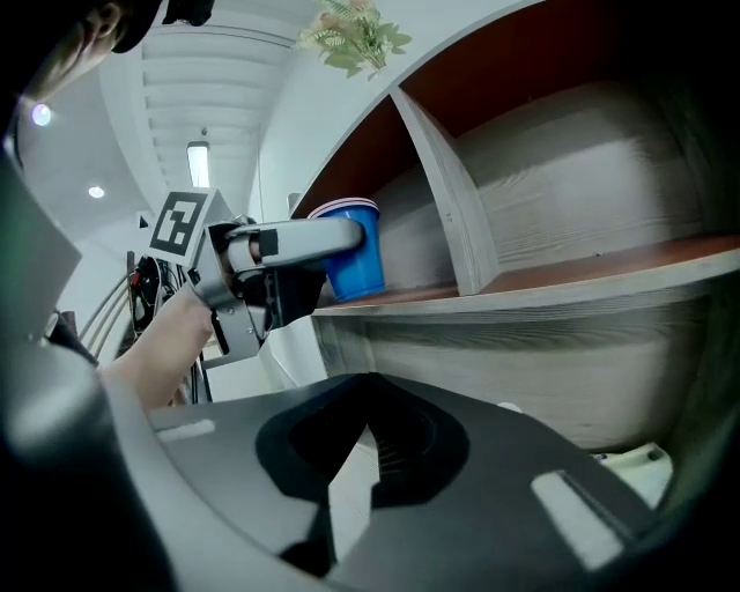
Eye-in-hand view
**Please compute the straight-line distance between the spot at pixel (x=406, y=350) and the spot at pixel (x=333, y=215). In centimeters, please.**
about 29.1 cm

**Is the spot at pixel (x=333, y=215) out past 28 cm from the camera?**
no

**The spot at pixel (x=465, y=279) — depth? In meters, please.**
about 0.115 m

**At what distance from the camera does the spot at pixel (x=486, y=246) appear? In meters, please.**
about 0.158 m

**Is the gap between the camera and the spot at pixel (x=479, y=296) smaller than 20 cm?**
yes

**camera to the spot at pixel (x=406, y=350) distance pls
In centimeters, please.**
about 33.9 cm

